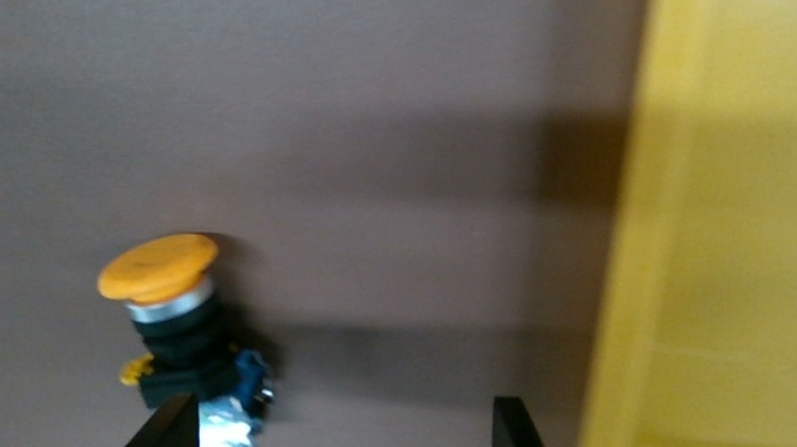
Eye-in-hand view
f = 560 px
From the jaws, how far left or right is the yellow tray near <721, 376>?
Right 5.3 in
Tell me the horizontal and vertical moves to align the end effector with the yellow-capped button near <158, 271>.
Left 2.4 in, then up 1.6 in
If I'm looking through this camera, how far away is the yellow-capped button near <158, 271>?
About 6.9 in
